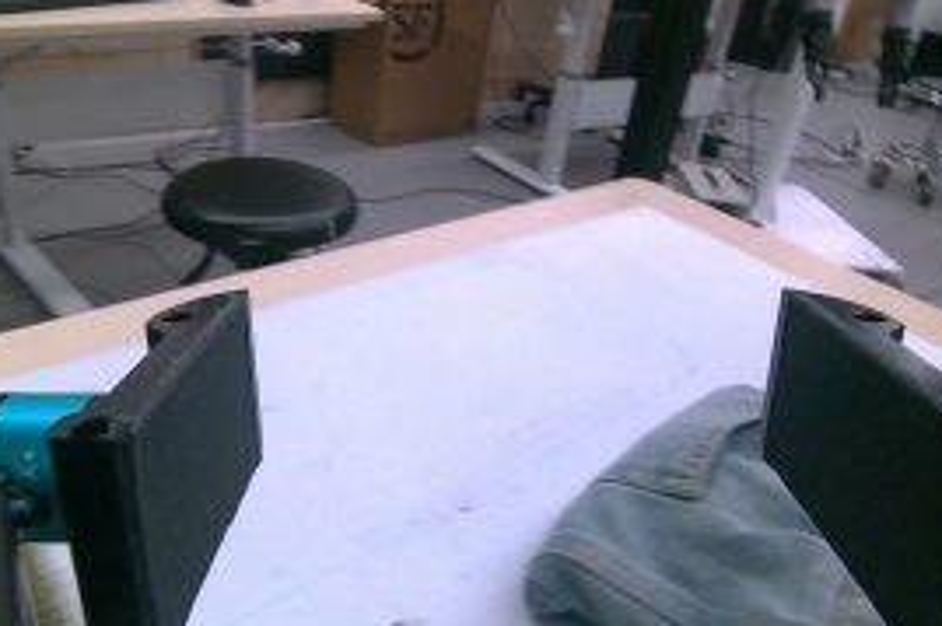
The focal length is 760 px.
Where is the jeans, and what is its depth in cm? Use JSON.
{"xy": [733, 571], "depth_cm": 28.7}
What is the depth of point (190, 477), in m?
0.08
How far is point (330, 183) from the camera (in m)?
1.27
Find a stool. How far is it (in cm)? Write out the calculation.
Pixel: (253, 204)
Edge pixels: (173, 229), (346, 186)
Apparent span = √((346 - 173)² + (229 - 186)²) = 178 px
Real span ≈ 28.3 cm
Depth = focal length · real span / apparent span = 760 · 28.3 / 178 = 120.8 cm
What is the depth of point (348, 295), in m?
0.53
